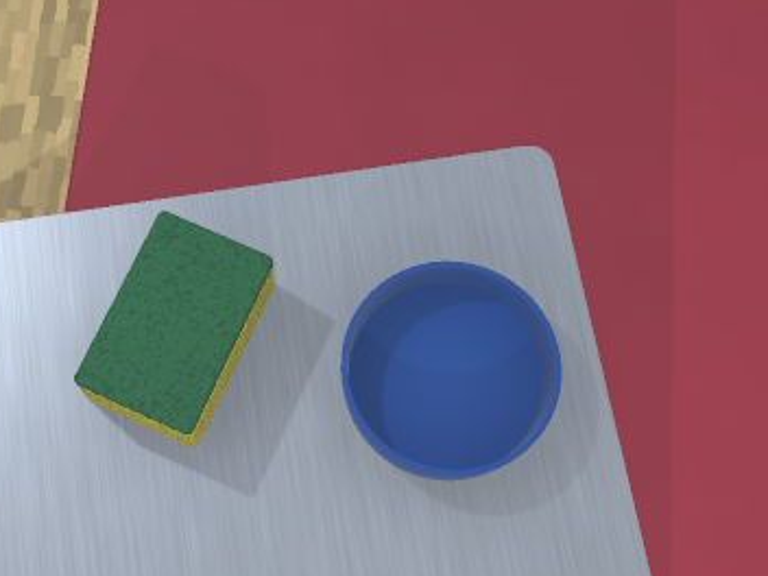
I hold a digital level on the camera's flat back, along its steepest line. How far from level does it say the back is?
~17°
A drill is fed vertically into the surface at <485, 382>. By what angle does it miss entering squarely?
~0°
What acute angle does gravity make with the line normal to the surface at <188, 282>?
~0°
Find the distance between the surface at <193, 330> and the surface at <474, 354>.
~13 cm
